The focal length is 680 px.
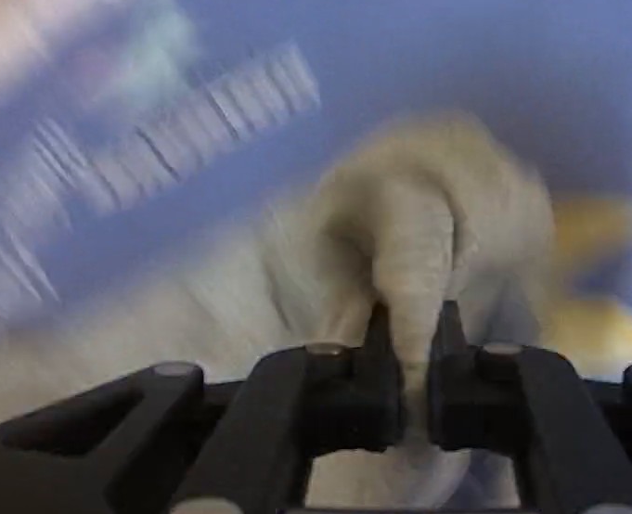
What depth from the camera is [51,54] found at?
672 mm

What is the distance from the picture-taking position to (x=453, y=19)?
329mm

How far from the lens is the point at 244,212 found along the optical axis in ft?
1.028

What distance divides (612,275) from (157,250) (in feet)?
0.706

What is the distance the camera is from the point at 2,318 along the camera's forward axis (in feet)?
1.221

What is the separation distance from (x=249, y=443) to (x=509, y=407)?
1.43 inches

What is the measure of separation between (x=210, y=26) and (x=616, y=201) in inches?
14.26

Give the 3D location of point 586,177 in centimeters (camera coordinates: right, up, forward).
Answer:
(9.1, 2.6, 22.1)

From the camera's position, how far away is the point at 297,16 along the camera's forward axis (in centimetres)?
42.2

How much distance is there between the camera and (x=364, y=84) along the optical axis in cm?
33.2

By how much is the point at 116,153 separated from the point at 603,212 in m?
0.316

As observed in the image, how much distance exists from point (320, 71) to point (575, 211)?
7.47 inches

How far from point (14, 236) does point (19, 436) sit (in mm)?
395

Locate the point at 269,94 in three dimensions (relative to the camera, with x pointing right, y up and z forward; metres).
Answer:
(-0.026, 0.089, 0.374)

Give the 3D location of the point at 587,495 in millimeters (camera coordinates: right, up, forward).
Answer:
(25, -24, 61)

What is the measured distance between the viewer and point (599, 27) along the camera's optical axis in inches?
10.44

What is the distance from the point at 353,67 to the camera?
1.143ft

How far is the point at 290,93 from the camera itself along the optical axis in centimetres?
36.3

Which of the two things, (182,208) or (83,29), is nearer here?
(182,208)
